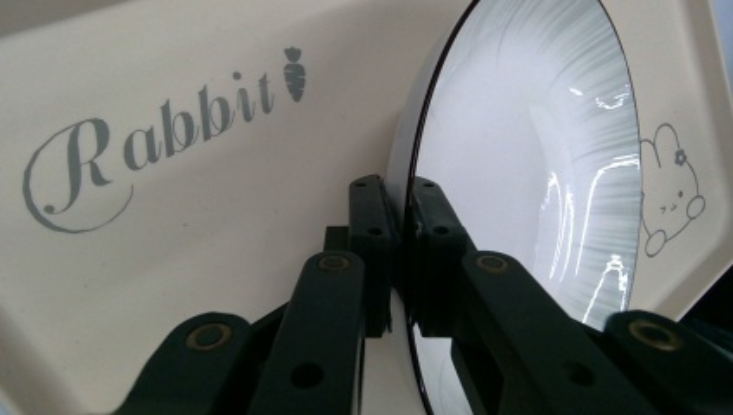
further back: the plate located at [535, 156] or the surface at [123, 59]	The plate located at [535, 156]
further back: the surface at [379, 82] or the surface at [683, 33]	The surface at [683, 33]
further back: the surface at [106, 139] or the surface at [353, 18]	The surface at [353, 18]
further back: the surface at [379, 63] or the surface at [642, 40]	The surface at [642, 40]
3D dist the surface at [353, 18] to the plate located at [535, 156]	4.2 in
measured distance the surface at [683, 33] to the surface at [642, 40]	1.6 in
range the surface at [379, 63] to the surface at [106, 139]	4.1 in
